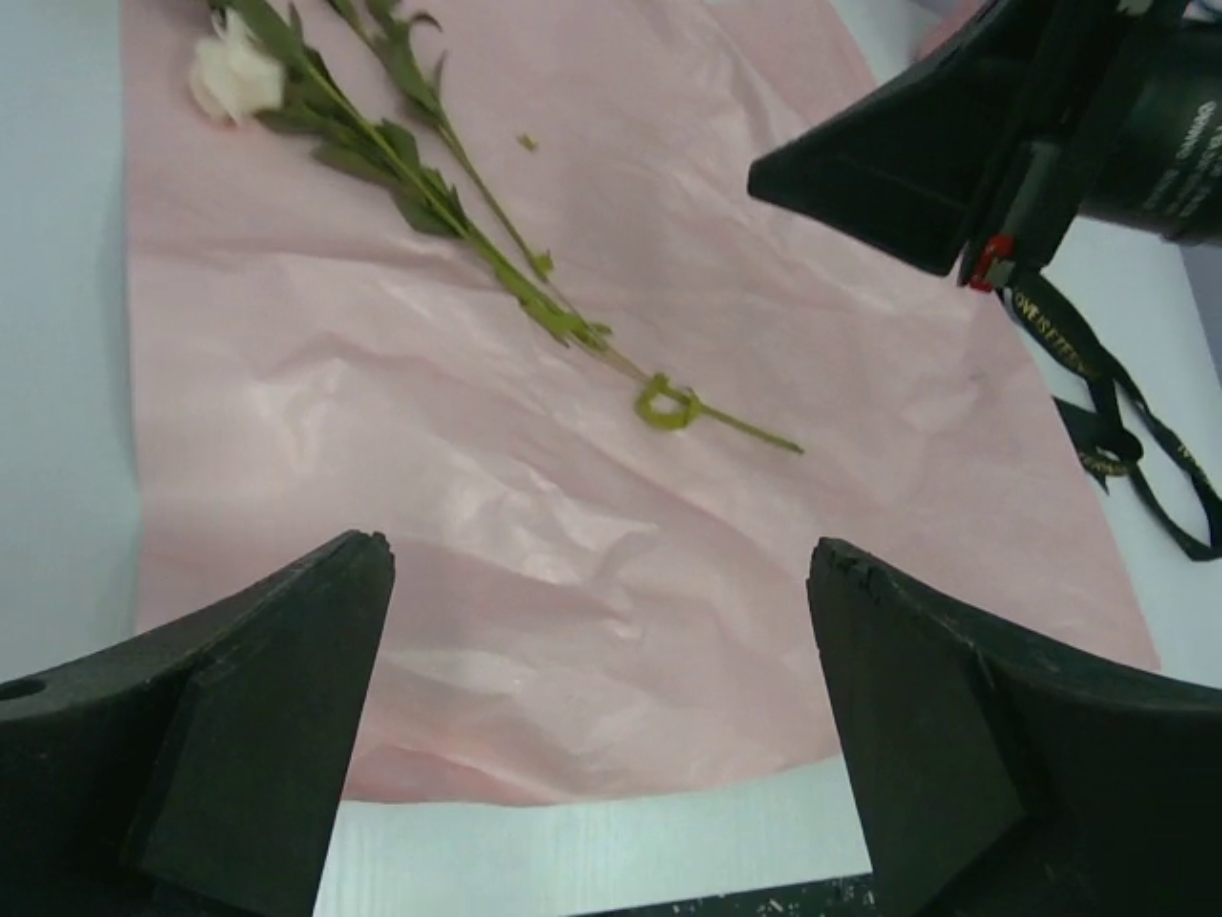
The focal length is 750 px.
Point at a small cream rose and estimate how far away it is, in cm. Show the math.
Location: (235, 81)
Edges: (199, 105), (261, 52)
Size in pixels = √((261 − 199)² + (105 − 52)²) = 82 px
Actual size ≈ 3.8 cm
Depth = focal length × actual size ÷ size in pixels = 750 × 3.8 ÷ 82 = 34.8 cm
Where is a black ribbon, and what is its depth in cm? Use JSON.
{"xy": [1110, 449], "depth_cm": 59.5}
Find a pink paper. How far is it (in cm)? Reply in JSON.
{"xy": [600, 625], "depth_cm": 34.8}
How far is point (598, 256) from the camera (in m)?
0.421
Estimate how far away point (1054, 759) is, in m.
0.068
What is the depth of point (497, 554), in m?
0.337
